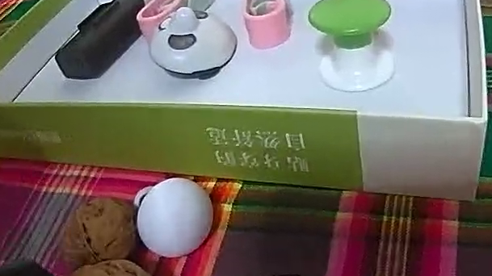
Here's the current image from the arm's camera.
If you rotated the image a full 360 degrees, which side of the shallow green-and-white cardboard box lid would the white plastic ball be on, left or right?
left
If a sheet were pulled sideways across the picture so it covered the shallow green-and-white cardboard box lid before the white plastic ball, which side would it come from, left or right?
right
